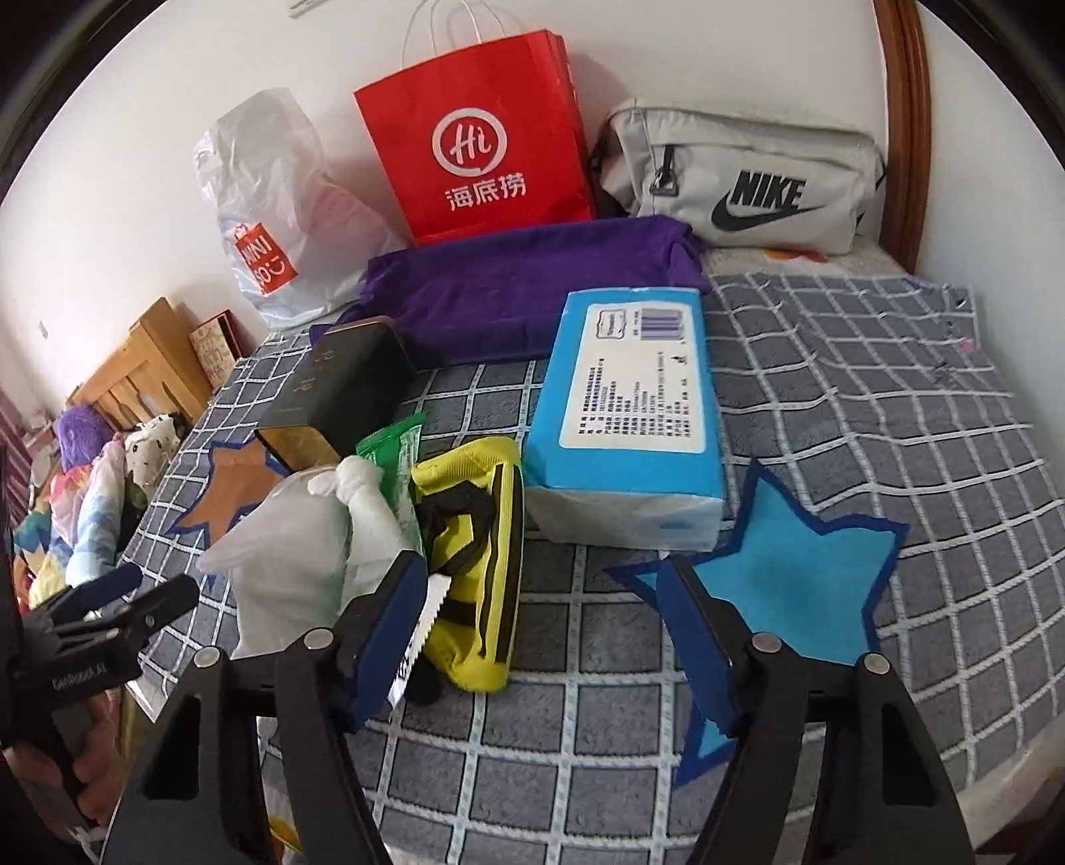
[request] From the camera's perspective, is 'to the right of the green wipes packet @ (390, 448)' a wrong description of where the blue tissue pack is?
[reply] no
[request] If a vertical line swept across the image from left to right, which would it hit last: the blue star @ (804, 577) or the green wipes packet @ (390, 448)?
[reply] the blue star
[request] Starting your eye at the blue tissue pack in the image and moving it to the blue star, does your gaze move left or right?
[reply] right
